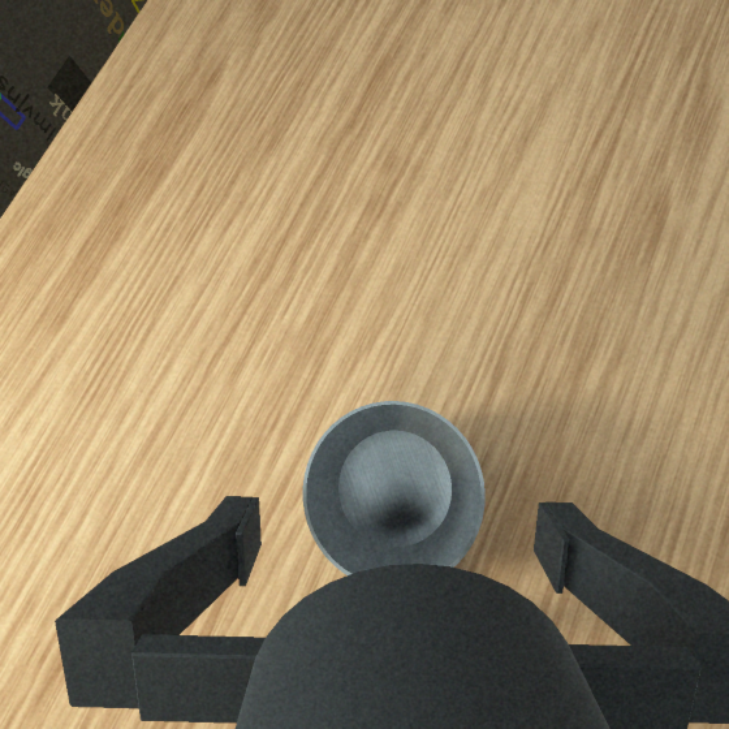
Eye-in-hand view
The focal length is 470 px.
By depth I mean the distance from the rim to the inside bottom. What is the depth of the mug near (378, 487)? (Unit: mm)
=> 82
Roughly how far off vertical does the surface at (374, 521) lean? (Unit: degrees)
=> 90
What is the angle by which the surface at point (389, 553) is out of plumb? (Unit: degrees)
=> 8
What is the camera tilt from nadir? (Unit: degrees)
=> 14
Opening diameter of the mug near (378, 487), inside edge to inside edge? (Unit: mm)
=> 84
